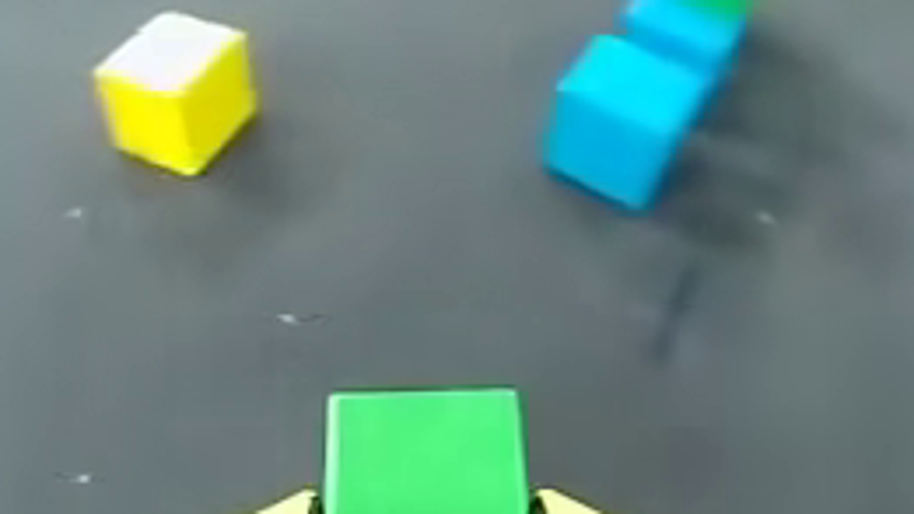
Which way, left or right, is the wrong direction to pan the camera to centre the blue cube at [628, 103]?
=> Left
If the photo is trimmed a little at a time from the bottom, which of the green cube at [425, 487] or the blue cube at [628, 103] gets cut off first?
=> The green cube
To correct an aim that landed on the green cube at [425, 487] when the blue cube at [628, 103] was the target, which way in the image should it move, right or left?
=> Right
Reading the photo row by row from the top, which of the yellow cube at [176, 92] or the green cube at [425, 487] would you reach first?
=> The yellow cube
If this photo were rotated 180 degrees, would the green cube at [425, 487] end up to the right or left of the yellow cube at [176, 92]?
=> Left
